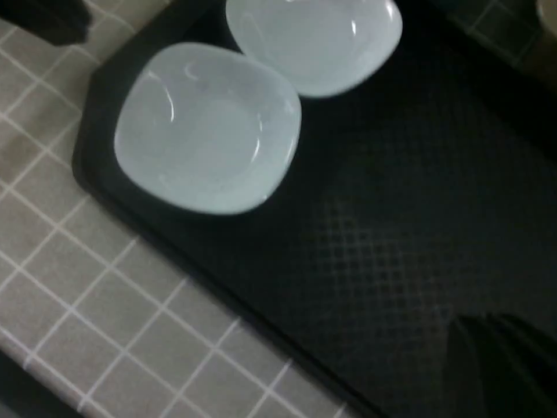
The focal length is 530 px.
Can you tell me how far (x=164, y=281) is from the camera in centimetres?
38.4

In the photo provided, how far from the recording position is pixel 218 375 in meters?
0.368

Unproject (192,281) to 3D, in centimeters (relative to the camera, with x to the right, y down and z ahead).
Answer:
(-6.3, 5.3, 38.5)

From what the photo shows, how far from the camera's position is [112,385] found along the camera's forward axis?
0.362m

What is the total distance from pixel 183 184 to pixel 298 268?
10.7 cm

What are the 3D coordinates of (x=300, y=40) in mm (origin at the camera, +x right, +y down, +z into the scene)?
(18, -141, 444)

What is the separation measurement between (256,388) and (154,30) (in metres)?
0.277

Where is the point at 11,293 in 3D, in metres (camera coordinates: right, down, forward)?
(-0.187, 0.059, 0.375)

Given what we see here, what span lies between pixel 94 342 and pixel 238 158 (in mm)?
169

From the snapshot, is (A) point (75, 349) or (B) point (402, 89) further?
(B) point (402, 89)

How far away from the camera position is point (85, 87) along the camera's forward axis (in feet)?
1.389

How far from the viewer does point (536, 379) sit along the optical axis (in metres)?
0.085

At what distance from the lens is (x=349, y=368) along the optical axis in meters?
0.372

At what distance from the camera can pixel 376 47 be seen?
42.5 cm

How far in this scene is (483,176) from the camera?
0.423 metres

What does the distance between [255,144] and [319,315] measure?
14.0cm

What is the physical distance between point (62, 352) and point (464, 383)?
0.339m

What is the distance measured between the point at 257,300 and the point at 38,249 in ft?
0.529

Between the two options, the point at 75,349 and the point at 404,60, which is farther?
the point at 404,60

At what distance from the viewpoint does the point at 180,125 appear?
413mm
